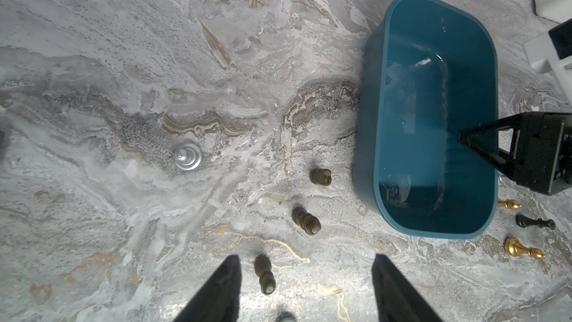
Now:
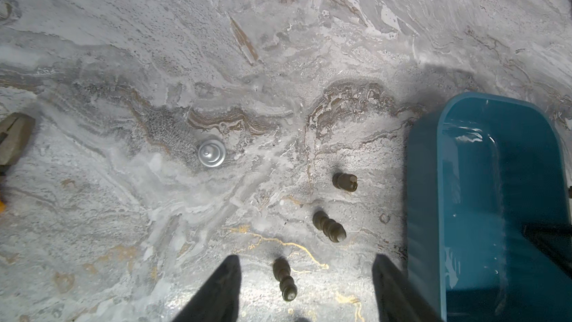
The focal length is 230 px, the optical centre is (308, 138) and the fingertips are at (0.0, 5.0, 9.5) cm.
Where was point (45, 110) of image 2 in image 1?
[14, 123]
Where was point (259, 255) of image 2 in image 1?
[240, 254]
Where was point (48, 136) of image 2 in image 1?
[18, 148]
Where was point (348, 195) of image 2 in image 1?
[326, 190]
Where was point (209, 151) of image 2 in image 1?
[182, 154]
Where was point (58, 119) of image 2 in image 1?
[28, 131]
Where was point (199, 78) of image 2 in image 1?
[172, 84]
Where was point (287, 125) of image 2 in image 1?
[262, 125]
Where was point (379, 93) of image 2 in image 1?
[352, 90]
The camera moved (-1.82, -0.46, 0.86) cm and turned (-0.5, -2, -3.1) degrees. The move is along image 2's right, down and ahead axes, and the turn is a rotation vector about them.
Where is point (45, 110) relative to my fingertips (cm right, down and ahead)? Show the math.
Same point in image 1: (14, 123)
Lens distortion: small
Corrected for the turn = (14, 123) rotated by (0.5, 2, 3.1) degrees = (35, 107)
Parallax in x = 35 - 45 = -10 px
Pixels from centre = 35 - 308 = -273 px
Depth = (focal length · move right - pixels from centre · move ahead) / parallax = (230 · (-1.82) - (-273) · 0.86) / (-10) = (-418.6 - (-234.78)) / (-10) = -183.82 / (-10) = 18.4 cm
Right of the camera ≈ -21.2 cm
Down from the camera ≈ -2.1 cm
From the fingertips = (right, down, depth) - fingertips = (-21.2, -2.1, 18.4) - (0.0, 5.0, 9.5) = (-21.2, -7.1, 8.9) cm
Between the fingers? no
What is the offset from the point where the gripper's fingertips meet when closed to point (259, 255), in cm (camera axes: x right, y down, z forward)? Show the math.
Same point in image 1: (240, 254)
Lens distortion: small
Corrected for the turn = (240, 254) rotated by (0.5, 2, 3.1) degrees = (243, 247)
Parallax in x = 243 - 259 = -16 px
Pixels from centre = 243 - 308 = -65 px
Depth = (focal length · move right - pixels from centre · move ahead) / parallax = (230 · (-1.82) - (-65) · 0.86) / (-16) = (-418.6 - (-55.9)) / (-16) = -362.7 / (-16) = 22.7 cm
Right of the camera ≈ -4.9 cm
Down from the camera ≈ 10.8 cm
From the fingertips = (right, down, depth) - fingertips = (-4.9, 10.8, 22.7) - (0.0, 5.0, 9.5) = (-4.9, 5.8, 13.2) cm
Between the fingers? no
